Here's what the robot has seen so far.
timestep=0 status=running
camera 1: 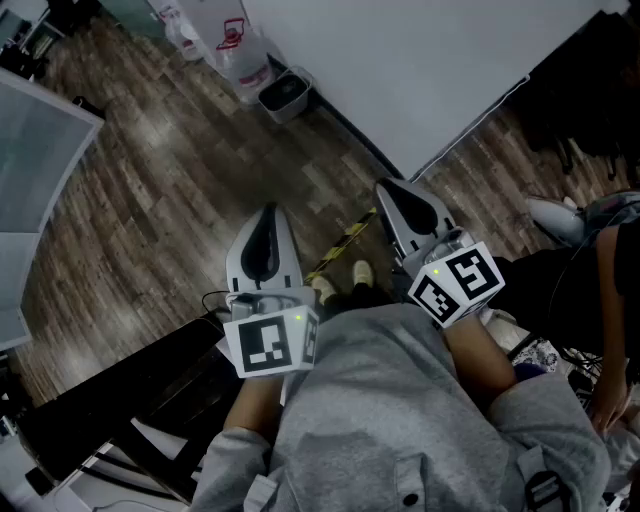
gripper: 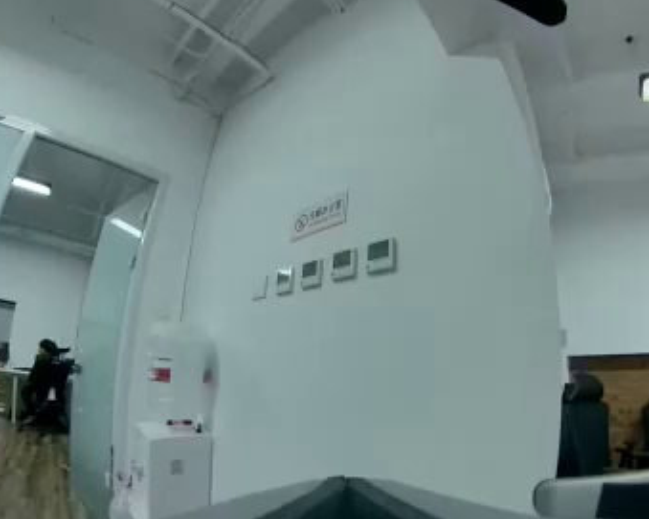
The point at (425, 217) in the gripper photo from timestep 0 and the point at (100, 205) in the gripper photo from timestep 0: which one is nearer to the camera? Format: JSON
{"result": "point at (425, 217) in the gripper photo from timestep 0"}

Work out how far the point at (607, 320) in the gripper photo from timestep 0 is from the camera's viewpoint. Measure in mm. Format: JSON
{"result_mm": 1913}

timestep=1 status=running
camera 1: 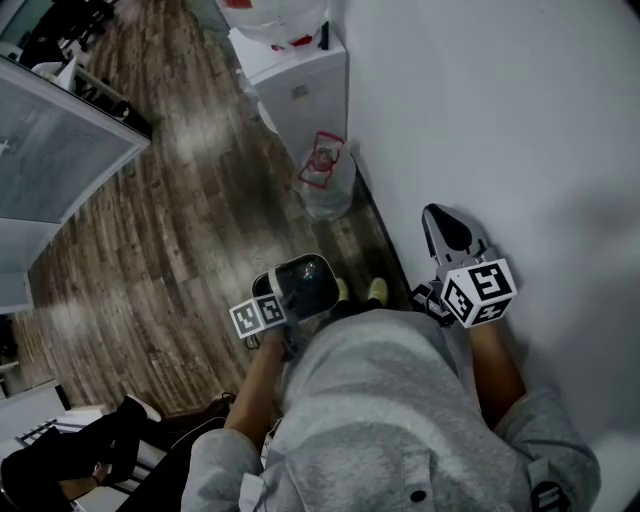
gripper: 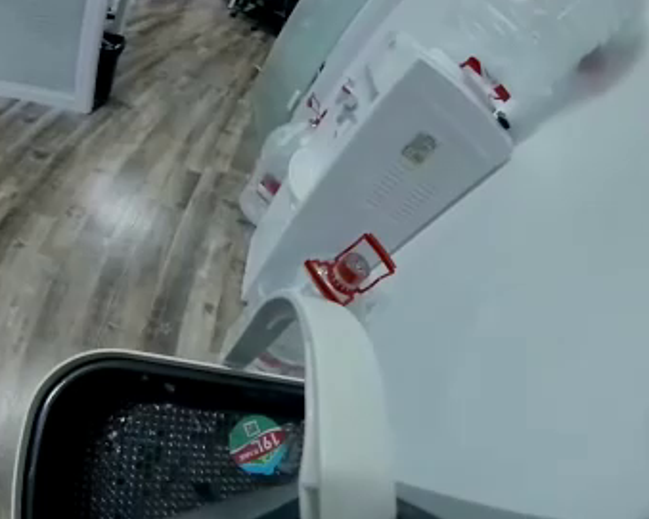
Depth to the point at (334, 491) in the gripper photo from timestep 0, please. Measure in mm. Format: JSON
{"result_mm": 79}

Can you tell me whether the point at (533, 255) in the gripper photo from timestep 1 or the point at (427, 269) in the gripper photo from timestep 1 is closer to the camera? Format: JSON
{"result": "point at (533, 255) in the gripper photo from timestep 1"}

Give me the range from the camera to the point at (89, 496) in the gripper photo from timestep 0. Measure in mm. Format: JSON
{"result_mm": 1264}

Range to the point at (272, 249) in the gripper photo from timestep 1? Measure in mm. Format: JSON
{"result_mm": 778}

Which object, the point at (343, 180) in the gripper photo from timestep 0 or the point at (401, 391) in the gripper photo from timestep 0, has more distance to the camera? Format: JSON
{"result": "point at (343, 180) in the gripper photo from timestep 0"}

